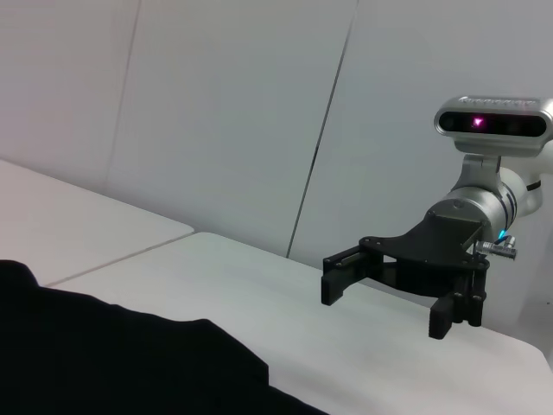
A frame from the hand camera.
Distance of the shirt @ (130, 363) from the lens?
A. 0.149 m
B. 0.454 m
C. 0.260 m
B.
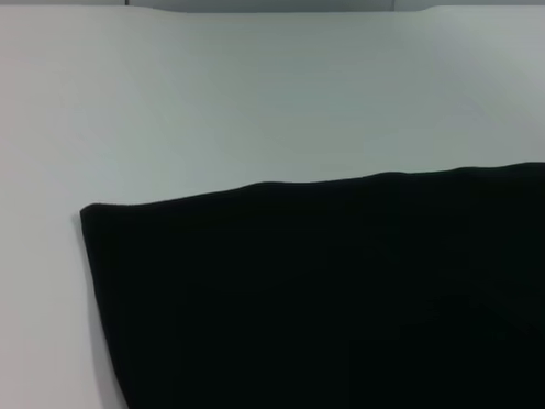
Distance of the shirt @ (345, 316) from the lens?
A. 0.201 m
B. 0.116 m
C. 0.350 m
C.
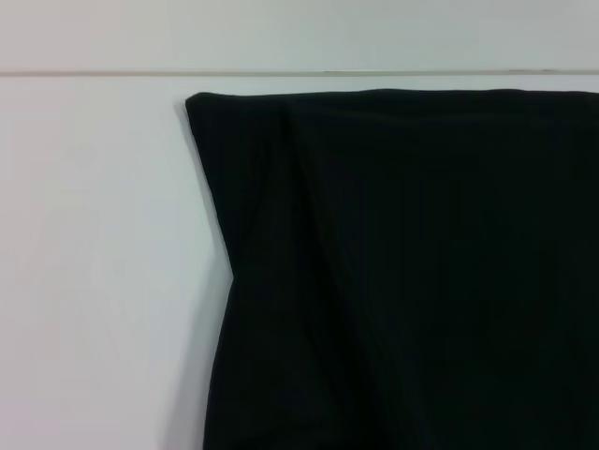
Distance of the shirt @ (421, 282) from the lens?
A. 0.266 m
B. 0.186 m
A.
